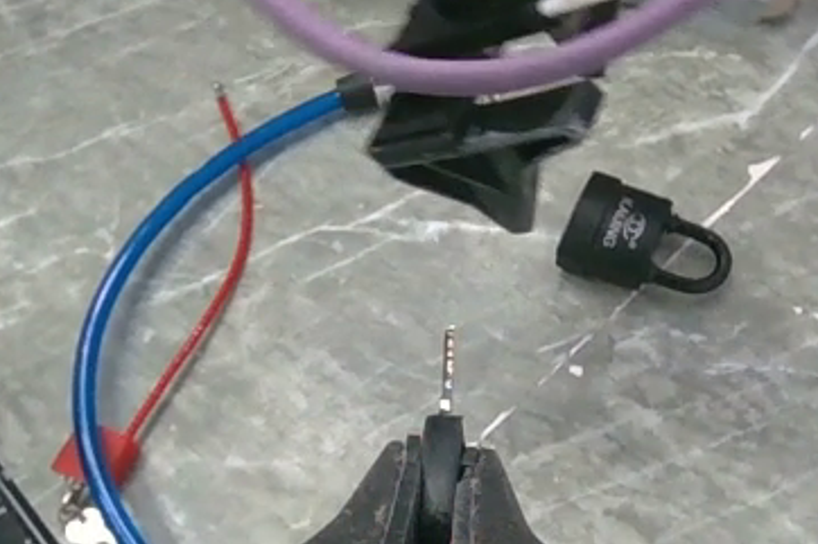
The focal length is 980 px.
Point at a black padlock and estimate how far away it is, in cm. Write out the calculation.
Position in the image: (620, 226)
Opposite edges: (572, 217), (724, 280)
Size in pixels = √((724 − 572)² + (280 − 217)²) = 165 px
True size ≈ 8.7 cm
Distance from the camera = focal length × true size / size in pixels = 980 × 8.7 / 165 = 51.7 cm
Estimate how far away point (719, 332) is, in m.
0.518
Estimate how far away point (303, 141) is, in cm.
60.4
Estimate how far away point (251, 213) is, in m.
0.583
